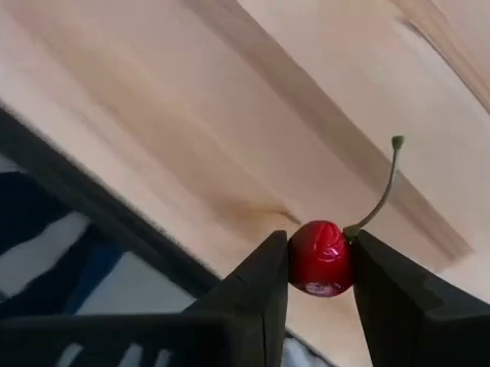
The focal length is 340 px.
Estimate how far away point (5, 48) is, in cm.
12.3
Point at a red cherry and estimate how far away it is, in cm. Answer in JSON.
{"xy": [320, 263], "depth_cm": 9.4}
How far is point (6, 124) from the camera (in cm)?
13.4
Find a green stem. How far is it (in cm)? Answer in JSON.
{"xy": [350, 231], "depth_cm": 10.4}
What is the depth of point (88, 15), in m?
0.12
